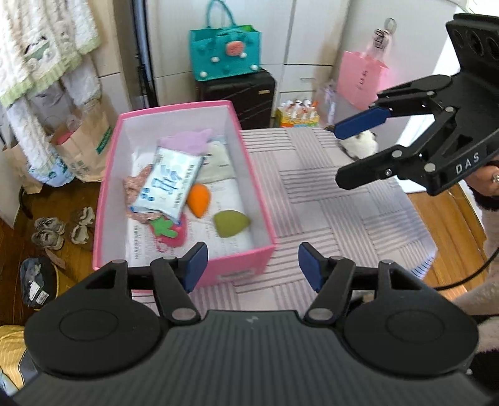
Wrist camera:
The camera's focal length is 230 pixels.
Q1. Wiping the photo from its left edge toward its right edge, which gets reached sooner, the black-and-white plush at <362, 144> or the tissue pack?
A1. the tissue pack

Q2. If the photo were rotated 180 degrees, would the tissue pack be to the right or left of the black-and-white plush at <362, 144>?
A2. right

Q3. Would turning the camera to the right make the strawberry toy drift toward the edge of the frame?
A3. yes

